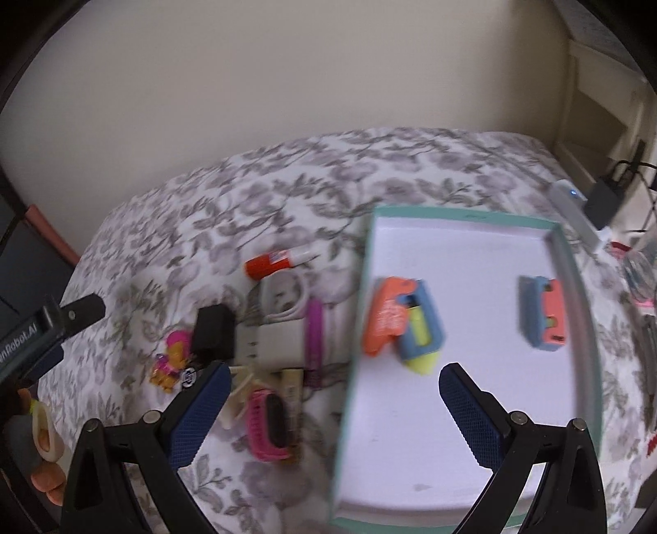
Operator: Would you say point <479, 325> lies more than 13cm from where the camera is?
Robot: Yes
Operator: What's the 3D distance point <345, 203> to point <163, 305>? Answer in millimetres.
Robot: They're about 286mm apart.
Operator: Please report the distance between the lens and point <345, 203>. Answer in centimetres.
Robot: 31.1cm.
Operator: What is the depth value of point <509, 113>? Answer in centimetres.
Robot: Approximately 32.8cm.
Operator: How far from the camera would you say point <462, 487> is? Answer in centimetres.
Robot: That's 13.1cm.
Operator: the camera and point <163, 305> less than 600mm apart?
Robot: Yes
